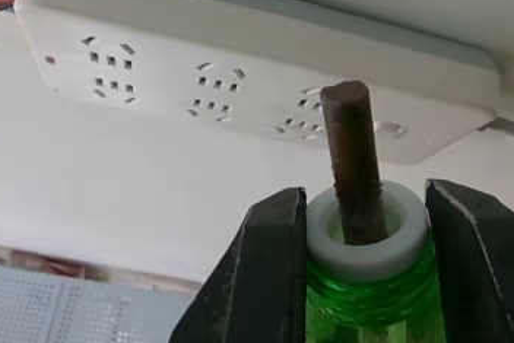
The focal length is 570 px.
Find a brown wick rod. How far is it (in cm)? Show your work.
Location: (351, 146)
Opposite edges: (342, 83), (369, 244)
Apparent size = √((369 - 342)² + (244 - 83)²) = 163 px
True size ≈ 2.6 cm
Depth = focal length · true size / apparent size = 570 · 2.6 / 163 = 9.1 cm
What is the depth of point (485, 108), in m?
0.230
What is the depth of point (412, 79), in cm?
22.0
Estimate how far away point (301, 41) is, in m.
0.206
